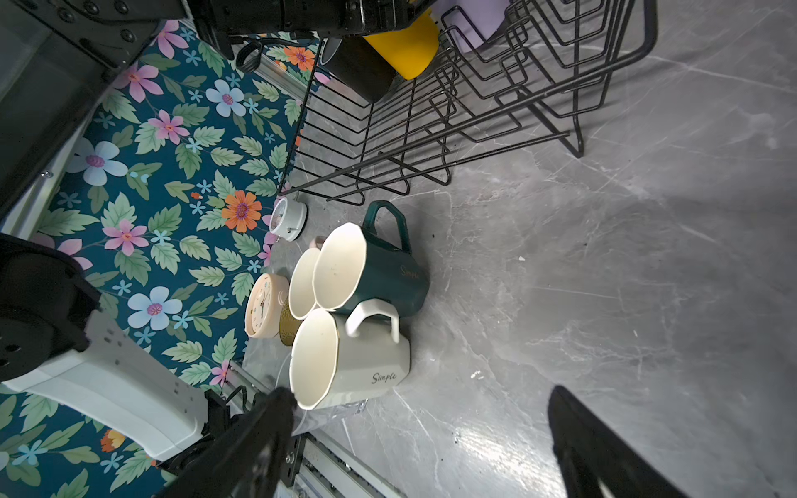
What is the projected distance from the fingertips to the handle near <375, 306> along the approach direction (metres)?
0.141 metres.
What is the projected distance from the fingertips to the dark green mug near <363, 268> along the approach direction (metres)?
0.149 metres.
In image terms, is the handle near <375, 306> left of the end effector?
Yes.
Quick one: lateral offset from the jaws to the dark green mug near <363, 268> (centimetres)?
Left: 4.4 centimetres.
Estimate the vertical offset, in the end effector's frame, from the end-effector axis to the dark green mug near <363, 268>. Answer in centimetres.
Down: 4.5 centimetres.
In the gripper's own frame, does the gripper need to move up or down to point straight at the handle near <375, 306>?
Down.
